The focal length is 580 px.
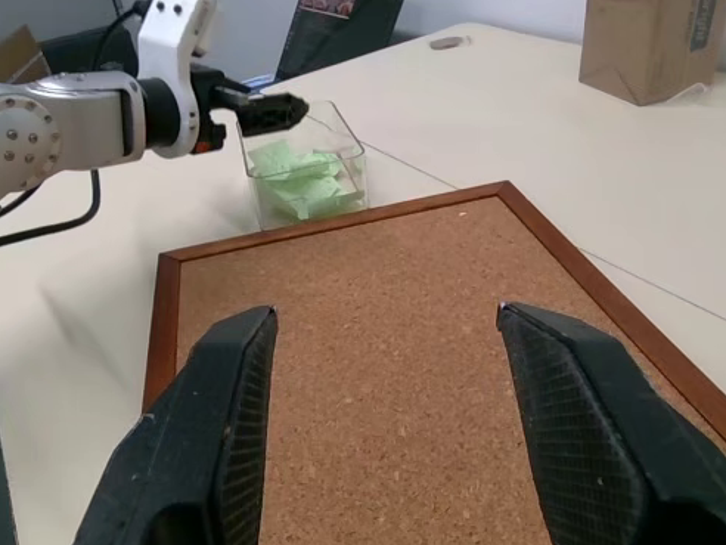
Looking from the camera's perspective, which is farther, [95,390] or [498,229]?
[498,229]

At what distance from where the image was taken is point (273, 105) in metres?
0.442

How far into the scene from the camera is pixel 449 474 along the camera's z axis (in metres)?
0.270

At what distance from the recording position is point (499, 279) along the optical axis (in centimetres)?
38.4

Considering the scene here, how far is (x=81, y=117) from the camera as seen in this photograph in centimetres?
33.9

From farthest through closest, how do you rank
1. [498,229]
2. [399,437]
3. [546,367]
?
1. [498,229]
2. [399,437]
3. [546,367]

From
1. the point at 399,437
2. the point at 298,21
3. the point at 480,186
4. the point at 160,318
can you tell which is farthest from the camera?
the point at 298,21

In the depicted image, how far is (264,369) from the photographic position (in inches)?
3.26

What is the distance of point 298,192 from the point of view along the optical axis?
45.7 centimetres

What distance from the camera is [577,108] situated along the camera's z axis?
24.83 inches

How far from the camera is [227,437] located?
0.205 ft

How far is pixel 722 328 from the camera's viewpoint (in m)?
0.346

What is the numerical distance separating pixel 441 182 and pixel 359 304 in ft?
0.617

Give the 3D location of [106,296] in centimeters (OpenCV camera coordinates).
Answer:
(-19.1, 1.8, 42.2)

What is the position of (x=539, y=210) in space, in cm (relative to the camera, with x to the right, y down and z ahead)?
(13.2, -4.7, 44.6)

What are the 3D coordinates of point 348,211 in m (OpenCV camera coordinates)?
(-0.012, -0.049, 0.470)

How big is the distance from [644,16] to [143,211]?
1.685 ft

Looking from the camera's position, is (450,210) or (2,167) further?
(450,210)

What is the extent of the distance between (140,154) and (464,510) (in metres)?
0.300

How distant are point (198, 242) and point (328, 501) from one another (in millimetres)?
272

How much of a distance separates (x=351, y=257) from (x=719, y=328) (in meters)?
0.230

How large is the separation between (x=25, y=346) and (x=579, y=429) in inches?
15.91
